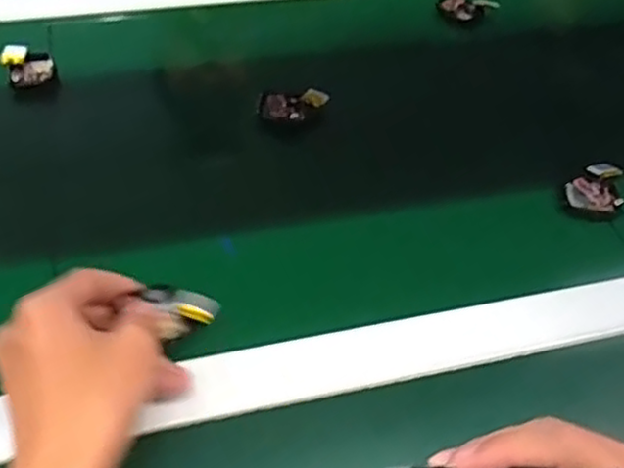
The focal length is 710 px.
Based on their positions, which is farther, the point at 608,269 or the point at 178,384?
the point at 608,269

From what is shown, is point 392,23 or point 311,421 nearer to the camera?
point 311,421

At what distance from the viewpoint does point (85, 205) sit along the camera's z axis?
90.6cm

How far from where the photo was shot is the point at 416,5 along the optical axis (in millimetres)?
710

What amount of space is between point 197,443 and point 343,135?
44.5 cm

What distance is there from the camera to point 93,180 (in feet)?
2.937

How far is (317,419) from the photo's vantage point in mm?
425

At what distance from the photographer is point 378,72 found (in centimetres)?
73.8

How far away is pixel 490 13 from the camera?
0.713 m

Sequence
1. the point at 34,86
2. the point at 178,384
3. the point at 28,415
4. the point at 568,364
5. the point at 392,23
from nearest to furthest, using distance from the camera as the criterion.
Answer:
the point at 28,415, the point at 178,384, the point at 568,364, the point at 34,86, the point at 392,23

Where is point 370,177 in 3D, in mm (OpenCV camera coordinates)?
(64, -62, 768)

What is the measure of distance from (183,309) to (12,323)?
0.342 feet

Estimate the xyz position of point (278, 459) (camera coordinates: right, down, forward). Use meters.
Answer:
(-0.019, 0.128, 0.412)

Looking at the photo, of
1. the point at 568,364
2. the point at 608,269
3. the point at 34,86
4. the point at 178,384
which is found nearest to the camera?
the point at 178,384

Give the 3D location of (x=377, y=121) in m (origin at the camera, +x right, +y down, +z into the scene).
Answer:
(0.070, -0.120, 0.750)

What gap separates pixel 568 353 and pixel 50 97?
1.528 feet

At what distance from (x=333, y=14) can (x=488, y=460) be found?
0.555 meters

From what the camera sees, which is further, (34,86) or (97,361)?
(34,86)

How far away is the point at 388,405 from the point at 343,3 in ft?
1.521

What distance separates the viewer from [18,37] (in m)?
0.684

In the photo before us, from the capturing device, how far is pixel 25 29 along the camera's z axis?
68.1 cm

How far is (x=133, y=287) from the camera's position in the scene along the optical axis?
43.7 cm

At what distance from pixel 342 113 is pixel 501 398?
0.411m
